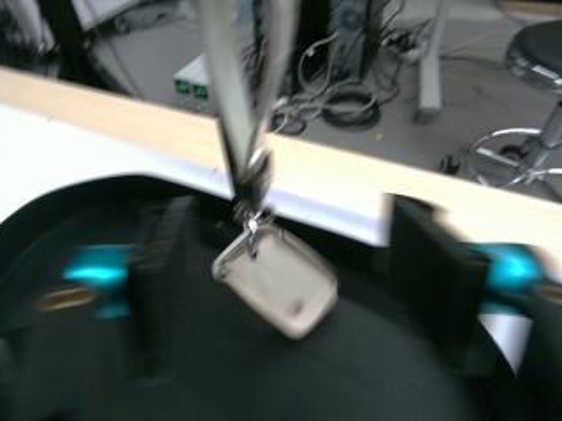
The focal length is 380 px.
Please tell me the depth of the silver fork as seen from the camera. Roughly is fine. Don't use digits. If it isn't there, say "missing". missing
Length of the straight line joining the small beige tag near (276, 279) and the spot at (287, 200)? Roughly is fine. Don't use digits. If it isn't there, say "missing". three inches
